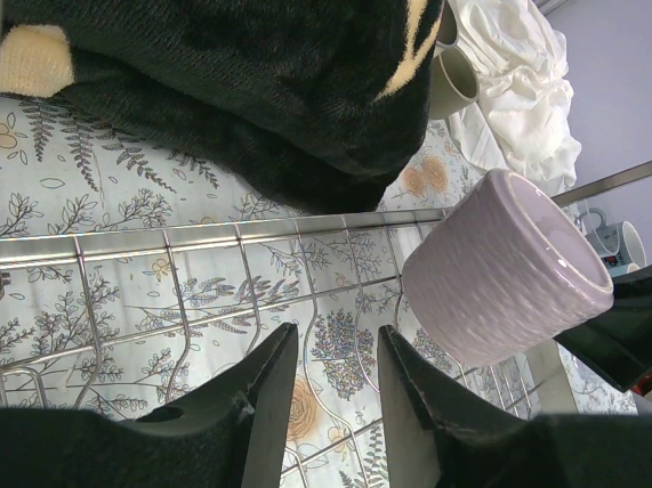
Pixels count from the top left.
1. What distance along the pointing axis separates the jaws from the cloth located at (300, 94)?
13.1 cm.
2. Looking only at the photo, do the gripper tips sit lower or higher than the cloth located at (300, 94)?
Lower.
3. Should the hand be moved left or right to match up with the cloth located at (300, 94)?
Left.
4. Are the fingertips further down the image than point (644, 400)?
No.
